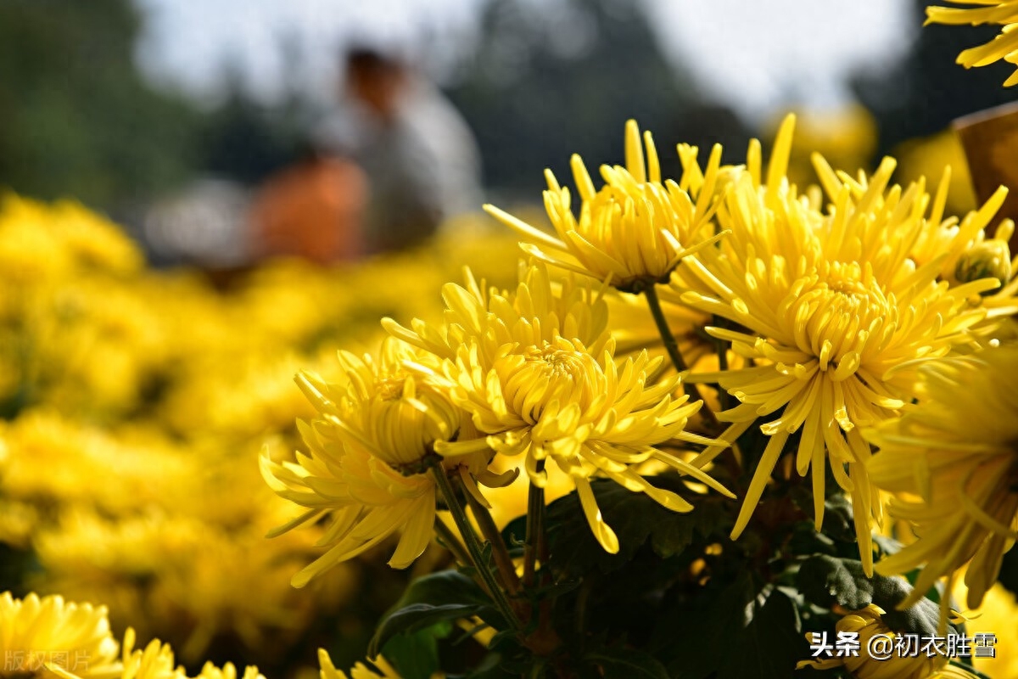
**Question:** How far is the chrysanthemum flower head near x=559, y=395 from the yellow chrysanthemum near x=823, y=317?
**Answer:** approx. 8.0 cm

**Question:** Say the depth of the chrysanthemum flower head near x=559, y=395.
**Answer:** approx. 42.5 cm

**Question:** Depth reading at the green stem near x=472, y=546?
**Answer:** approx. 43.3 cm

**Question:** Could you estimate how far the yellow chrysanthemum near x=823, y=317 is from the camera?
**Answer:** approx. 43.9 cm

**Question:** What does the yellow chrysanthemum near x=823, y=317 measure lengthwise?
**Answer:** approx. 13.5 cm

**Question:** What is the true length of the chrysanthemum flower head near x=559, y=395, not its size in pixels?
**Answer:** approx. 10.5 cm

